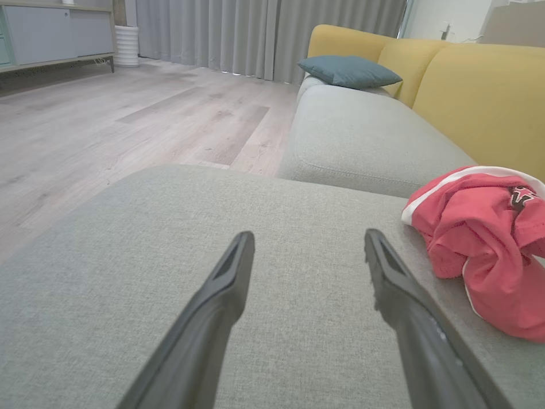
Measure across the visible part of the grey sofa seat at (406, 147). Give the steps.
Physical size ~ 52.5 cm
Endpoints: (291, 129), (470, 157)
Size in pixels = sqrt((470 - 291)**2 + (157 - 129)**2) = 181 px
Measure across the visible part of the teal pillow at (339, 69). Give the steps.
Physical size ~ 63.8 cm
Endpoints: (298, 63), (401, 80)
Size in pixels = sqrt((401 - 298)**2 + (80 - 63)**2) = 104 px
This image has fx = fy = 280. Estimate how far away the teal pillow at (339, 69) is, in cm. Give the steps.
Depth = focal length * physical size / size in pixels = 280 * 63.8 / 104 = 171.8 cm
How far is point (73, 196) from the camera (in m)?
0.907
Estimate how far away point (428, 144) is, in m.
0.805
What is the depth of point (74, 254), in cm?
26.0
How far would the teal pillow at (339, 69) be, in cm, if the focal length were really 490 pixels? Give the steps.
Depth = focal length * physical size / size in pixels = 490 * 63.8 / 104 = 300.6 cm
